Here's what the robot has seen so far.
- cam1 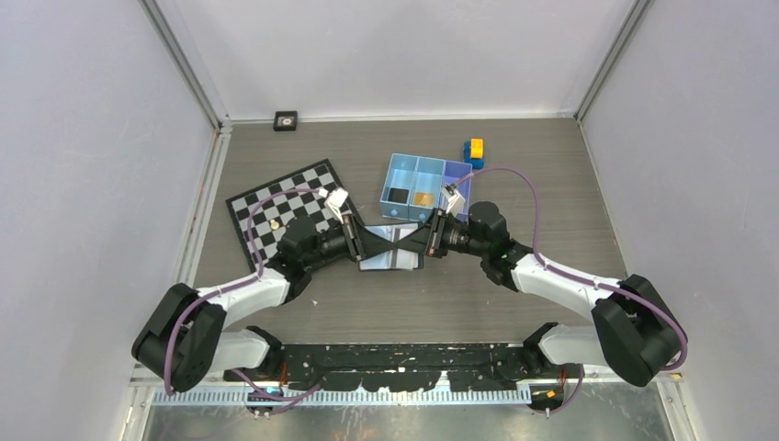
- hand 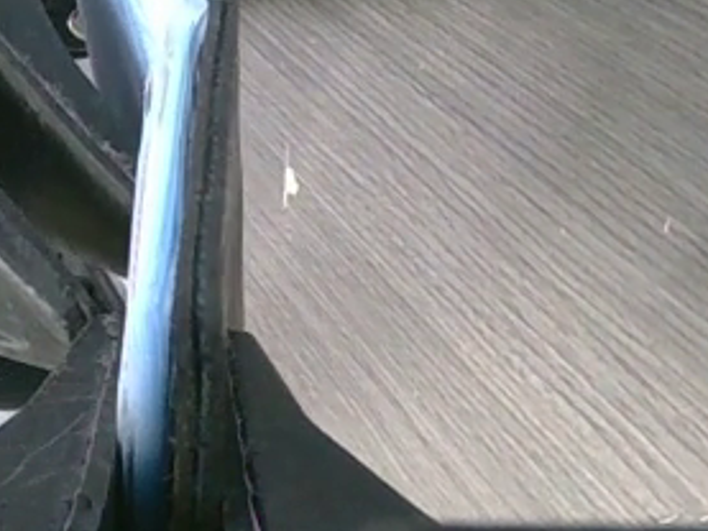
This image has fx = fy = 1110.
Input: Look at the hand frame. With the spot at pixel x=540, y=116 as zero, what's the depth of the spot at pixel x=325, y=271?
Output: 75 mm
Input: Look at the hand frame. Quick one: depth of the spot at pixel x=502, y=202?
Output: 327 mm
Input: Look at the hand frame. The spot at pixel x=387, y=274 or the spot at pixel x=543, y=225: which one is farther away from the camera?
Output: the spot at pixel x=387, y=274
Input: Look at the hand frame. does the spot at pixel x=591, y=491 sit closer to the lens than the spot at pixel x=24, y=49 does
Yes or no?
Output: no
